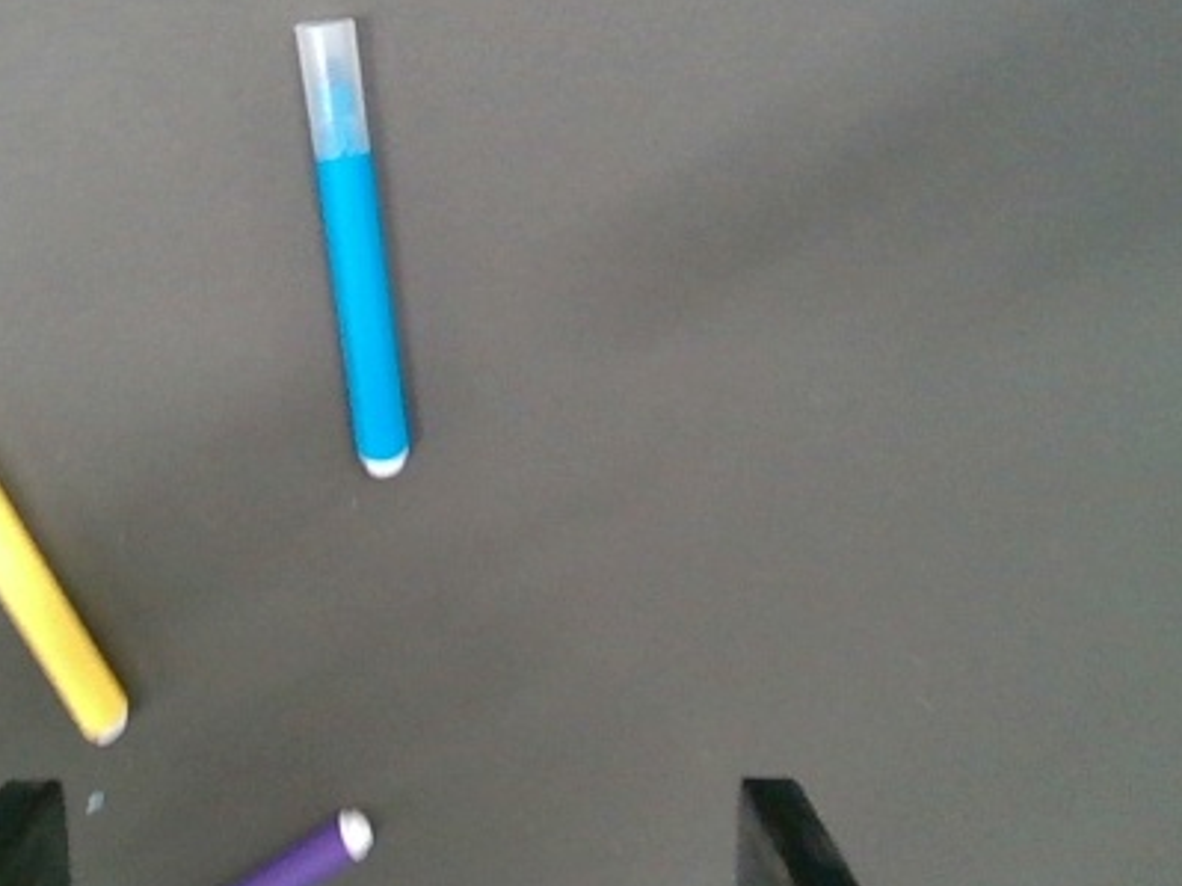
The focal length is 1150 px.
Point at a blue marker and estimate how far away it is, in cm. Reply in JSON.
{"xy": [324, 42], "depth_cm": 30.8}
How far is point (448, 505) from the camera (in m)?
0.38
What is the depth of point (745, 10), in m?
0.32
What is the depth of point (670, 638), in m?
0.41
